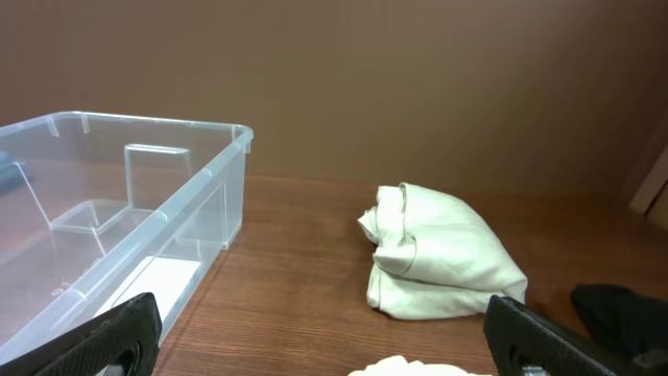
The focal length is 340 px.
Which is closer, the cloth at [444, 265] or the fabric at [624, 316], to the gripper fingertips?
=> cloth
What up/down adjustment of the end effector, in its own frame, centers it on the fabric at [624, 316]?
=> 6.9 inches down
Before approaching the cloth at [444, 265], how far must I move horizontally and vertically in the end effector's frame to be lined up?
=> 4.3 inches right and 5.3 inches down
